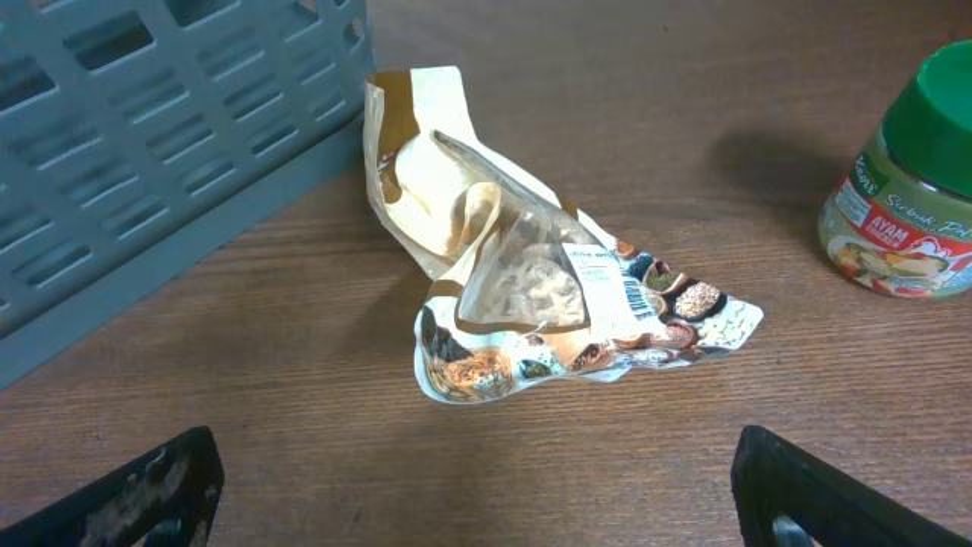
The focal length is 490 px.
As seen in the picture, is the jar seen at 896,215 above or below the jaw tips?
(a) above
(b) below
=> a
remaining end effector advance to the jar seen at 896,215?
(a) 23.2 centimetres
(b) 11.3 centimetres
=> b
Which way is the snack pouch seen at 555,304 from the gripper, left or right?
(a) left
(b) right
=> b
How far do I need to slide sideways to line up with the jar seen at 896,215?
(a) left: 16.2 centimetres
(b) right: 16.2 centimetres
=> b
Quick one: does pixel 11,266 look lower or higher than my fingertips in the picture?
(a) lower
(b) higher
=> b
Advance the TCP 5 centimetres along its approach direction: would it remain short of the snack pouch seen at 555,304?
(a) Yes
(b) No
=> a
